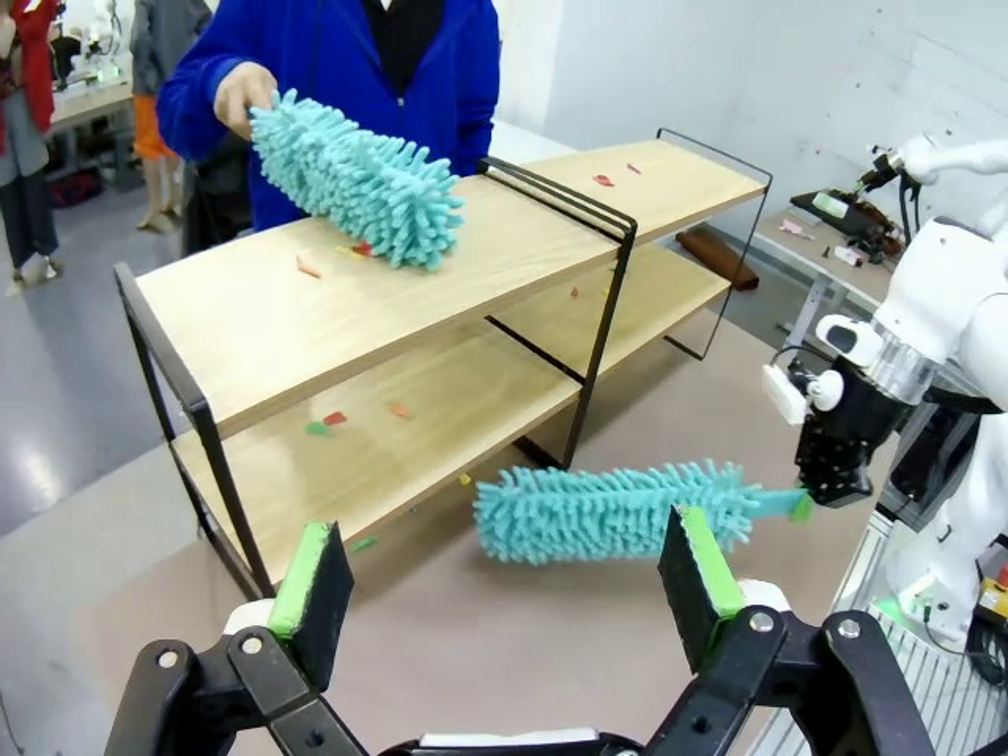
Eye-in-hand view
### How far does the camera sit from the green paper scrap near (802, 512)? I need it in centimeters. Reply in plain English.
About 54.6 centimeters from the camera.

